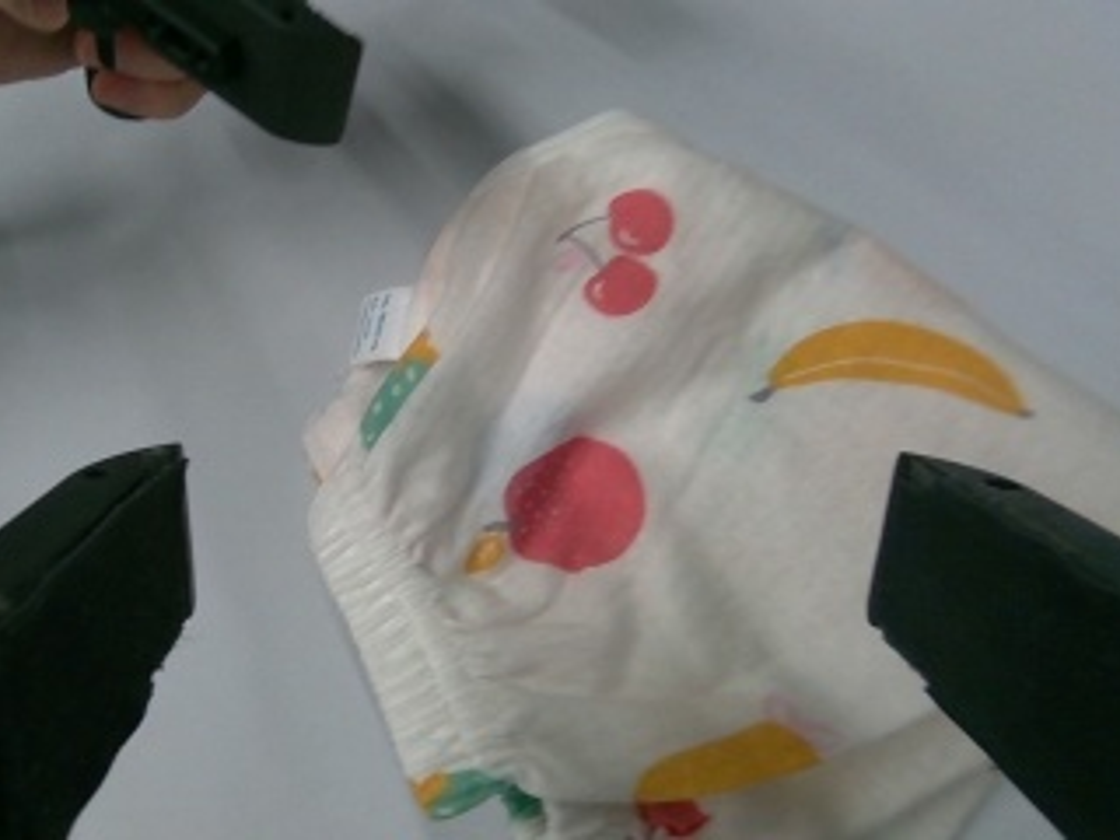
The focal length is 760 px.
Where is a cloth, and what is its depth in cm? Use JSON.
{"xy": [607, 467], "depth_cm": 15.6}
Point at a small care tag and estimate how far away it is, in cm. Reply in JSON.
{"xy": [369, 341], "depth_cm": 21.4}
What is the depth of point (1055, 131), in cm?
17.2
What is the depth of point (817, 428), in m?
0.15
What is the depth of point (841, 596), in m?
0.13
